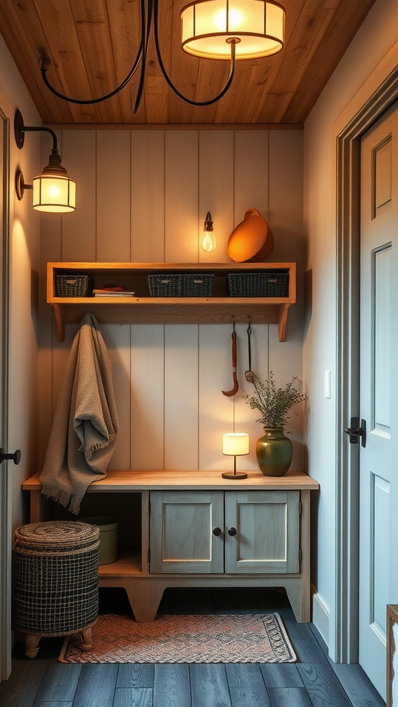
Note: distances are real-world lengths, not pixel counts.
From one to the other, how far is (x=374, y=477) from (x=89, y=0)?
2017mm

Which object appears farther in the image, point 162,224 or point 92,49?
point 162,224

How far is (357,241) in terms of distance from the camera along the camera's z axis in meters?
2.91

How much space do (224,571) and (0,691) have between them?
1.18 m

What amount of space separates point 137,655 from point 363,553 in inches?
40.7

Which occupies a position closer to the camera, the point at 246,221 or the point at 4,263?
the point at 4,263

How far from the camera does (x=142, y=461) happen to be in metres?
3.81

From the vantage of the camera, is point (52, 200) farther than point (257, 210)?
No

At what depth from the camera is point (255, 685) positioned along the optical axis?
8.96 ft

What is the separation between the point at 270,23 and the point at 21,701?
2.40m

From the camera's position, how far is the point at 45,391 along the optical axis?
3.80 meters

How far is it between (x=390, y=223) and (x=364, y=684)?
68.2 inches

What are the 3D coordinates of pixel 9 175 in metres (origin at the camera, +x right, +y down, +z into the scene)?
(-0.75, -0.71, 2.82)

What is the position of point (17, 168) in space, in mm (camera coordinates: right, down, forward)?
(-807, -822, 3156)

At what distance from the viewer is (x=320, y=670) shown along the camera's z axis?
9.38 ft

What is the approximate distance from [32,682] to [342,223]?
7.21 ft

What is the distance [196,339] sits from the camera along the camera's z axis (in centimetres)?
382

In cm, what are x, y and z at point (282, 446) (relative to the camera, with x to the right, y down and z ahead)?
(42, 47, 357)

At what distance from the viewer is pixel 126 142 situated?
382 cm

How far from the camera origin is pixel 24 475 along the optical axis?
3448 millimetres

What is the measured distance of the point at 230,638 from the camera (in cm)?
315
